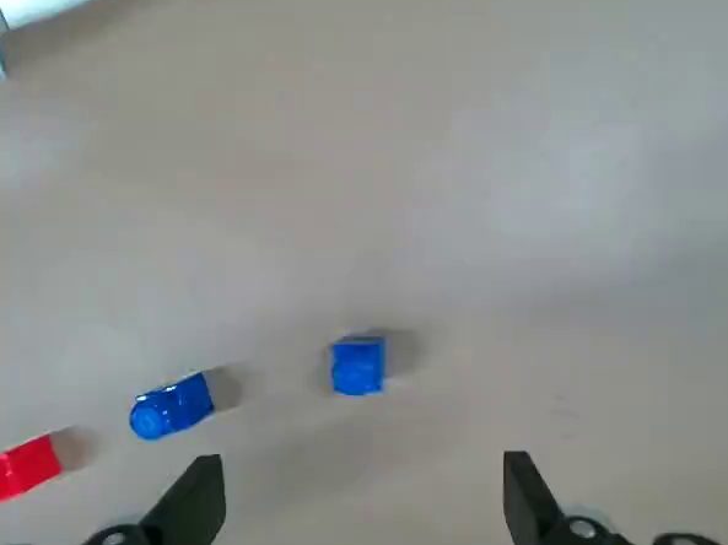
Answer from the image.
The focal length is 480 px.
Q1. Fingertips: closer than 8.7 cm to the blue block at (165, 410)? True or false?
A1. False.

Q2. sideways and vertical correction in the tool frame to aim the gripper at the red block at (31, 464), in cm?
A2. 26.8 cm left, then 10.2 cm down.

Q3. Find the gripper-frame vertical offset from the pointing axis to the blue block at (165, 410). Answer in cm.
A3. 4.5 cm down.

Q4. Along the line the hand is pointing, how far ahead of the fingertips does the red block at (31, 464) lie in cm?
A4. 19.2 cm.

